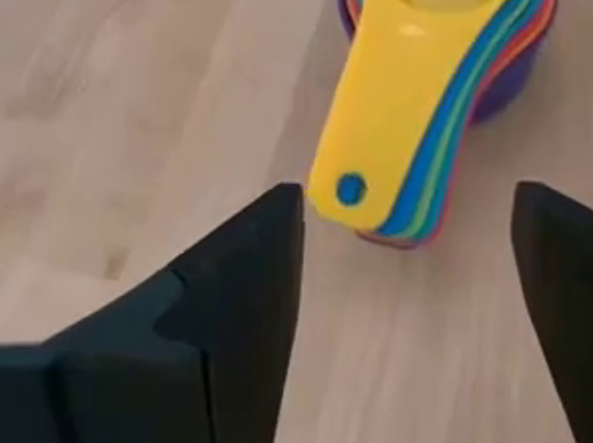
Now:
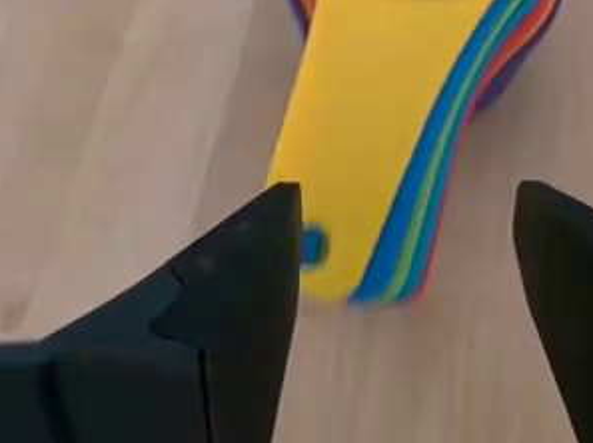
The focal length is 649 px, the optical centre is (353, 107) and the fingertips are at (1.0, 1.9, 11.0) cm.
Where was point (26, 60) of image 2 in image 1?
[134, 71]
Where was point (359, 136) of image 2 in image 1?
[387, 111]
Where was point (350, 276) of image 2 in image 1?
[380, 213]
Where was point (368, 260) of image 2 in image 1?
[393, 202]
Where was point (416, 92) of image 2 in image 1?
[430, 83]
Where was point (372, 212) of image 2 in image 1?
[396, 167]
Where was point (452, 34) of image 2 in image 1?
[461, 38]
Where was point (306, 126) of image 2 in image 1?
[346, 111]
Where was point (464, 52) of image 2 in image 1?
[470, 52]
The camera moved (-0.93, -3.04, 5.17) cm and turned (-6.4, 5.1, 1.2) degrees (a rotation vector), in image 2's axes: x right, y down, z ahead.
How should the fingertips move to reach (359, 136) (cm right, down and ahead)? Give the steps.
In image 1: (387, 111)
Lens distortion: small
With the camera's turn undone = (387, 111) rotated by (6.4, -5.1, -1.2) degrees = (328, 38)
Disparity in y = 38 - 136 = -98 px
Pixels from centre = 38 - 107 = -69 px
Depth = (focal length * move down - pixels from centre * move ahead) / disparity = (649 * (-3.04) - (-69) * 5.17) / (-98) = (-1972.96 - (-356.73)) / (-98) = -1616.23 / (-98) = 16.5 cm
Right of the camera = (x - centre x) * depth / focal length = (359 - 353) * 16.5 / 649 = 0.2 cm
Down from the camera = (y - centre y) * depth / focal length = (136 - 107) * 16.5 / 649 = 0.7 cm
From the fingertips = (right, down, depth) - fingertips = (0.2, 0.7, 16.5) - (1.0, 1.9, 11.0) = (-0.8, -1.2, 5.5) cm
Between the fingers? no
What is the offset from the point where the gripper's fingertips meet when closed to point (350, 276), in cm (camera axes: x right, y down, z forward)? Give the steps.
In image 1: (380, 213)
Lens distortion: small
With the camera's turn undone = (380, 213) rotated by (6.4, -5.1, -1.2) degrees = (324, 140)
Disparity in y = 140 - 276 = -136 px
Pixels from centre = 140 - 107 = 33 px
Depth = (focal length * move down - pixels from centre * move ahead) / disparity = (649 * (-3.04) - 33 * 5.17) / (-136) = (-1972.96 - 170.61) / (-136) = -2143.57 / (-136) = 15.8 cm
Right of the camera = (x - centre x) * depth / focal length = (350 - 353) * 15.8 / 649 = -0.1 cm
Down from the camera = (y - centre y) * depth / focal length = (276 - 107) * 15.8 / 649 = 4.1 cm
From the fingertips = (right, down, depth) - fingertips = (-0.1, 4.1, 15.8) - (1.0, 1.9, 11.0) = (-1.1, 2.2, 4.8) cm
Between the fingers? no
